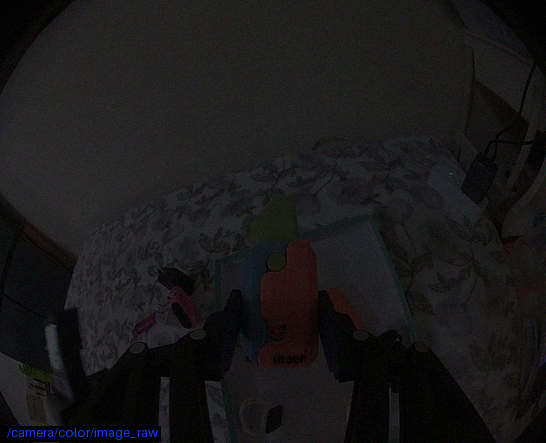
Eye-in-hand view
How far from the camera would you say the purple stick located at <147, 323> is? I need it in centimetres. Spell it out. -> thirty-two centimetres
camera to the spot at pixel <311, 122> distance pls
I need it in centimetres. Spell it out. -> thirty-eight centimetres
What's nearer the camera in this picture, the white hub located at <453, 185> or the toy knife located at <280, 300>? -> the toy knife
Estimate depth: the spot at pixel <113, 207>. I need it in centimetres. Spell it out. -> fifty-nine centimetres
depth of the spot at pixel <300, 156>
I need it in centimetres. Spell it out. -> forty-one centimetres
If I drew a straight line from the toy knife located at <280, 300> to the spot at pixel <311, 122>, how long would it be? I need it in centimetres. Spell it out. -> forty centimetres
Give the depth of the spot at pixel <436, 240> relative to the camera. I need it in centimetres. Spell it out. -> twenty-four centimetres
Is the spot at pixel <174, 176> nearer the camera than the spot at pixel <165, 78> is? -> no
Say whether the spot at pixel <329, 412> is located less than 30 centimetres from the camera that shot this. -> yes
